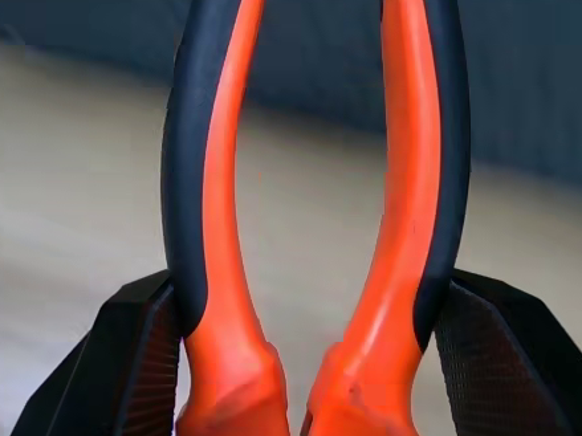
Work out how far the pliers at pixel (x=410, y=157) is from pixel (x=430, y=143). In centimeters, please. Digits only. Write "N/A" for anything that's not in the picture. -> 0.4
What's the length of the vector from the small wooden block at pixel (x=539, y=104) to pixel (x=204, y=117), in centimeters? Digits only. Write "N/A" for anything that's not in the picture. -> N/A
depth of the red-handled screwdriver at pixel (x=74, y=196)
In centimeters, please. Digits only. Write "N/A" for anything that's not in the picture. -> N/A
